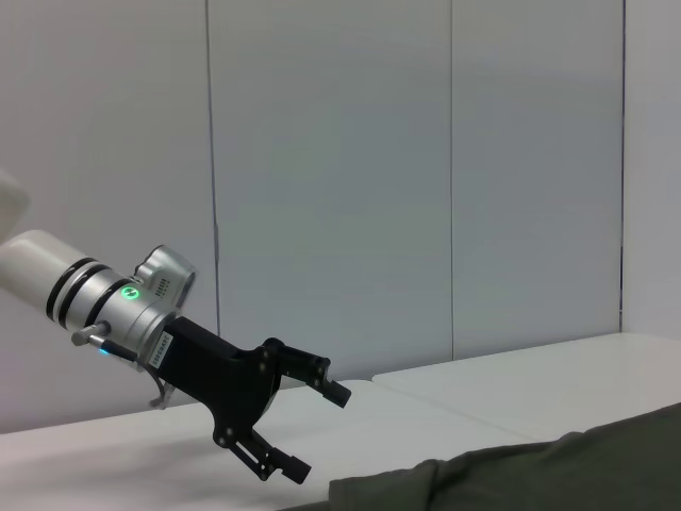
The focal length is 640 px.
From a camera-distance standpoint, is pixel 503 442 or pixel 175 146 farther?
pixel 175 146

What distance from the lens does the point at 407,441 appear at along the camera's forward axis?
0.68 metres

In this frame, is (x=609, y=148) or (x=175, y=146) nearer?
(x=175, y=146)

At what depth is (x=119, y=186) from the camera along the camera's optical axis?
80.0cm

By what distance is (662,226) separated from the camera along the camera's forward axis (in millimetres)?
1199

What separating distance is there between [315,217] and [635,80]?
0.72 metres

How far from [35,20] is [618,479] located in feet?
2.52

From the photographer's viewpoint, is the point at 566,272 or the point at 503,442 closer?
the point at 503,442

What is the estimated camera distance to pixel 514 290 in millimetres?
1143

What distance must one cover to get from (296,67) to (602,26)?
0.64m

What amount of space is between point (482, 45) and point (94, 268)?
0.77 meters

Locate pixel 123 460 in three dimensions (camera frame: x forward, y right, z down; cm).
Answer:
(64.2, -22.0, 20.1)

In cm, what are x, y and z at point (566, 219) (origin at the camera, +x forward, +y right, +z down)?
(119.2, 40.4, -6.8)

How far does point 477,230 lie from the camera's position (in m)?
1.09

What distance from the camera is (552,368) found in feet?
3.25

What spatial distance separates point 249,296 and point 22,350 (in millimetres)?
283

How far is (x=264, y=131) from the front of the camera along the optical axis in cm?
88.7

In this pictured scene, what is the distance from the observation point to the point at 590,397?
0.83m

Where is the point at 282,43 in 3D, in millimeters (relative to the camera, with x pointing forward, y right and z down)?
(891, -89, -294)

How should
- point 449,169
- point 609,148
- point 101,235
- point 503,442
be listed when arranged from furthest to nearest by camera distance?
point 609,148, point 449,169, point 101,235, point 503,442

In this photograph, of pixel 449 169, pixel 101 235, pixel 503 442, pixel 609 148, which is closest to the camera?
pixel 503 442

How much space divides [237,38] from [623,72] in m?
0.77

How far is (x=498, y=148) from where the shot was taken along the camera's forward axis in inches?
43.31
